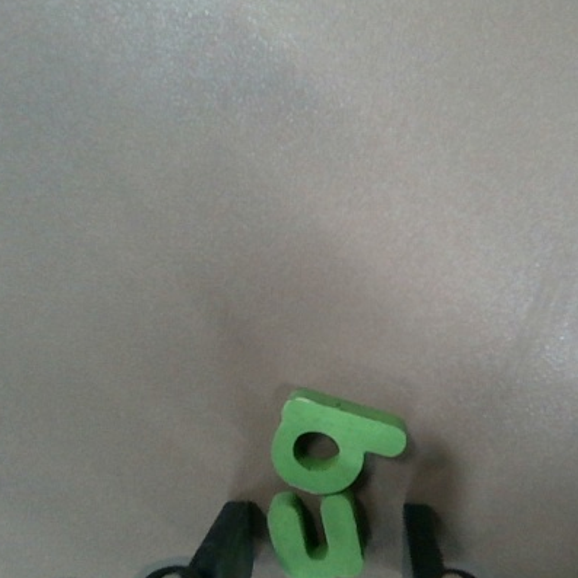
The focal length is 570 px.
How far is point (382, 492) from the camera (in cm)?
15.3
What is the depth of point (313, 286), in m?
0.145
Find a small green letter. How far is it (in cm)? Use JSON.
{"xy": [358, 430], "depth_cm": 14.3}
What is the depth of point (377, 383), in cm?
14.9
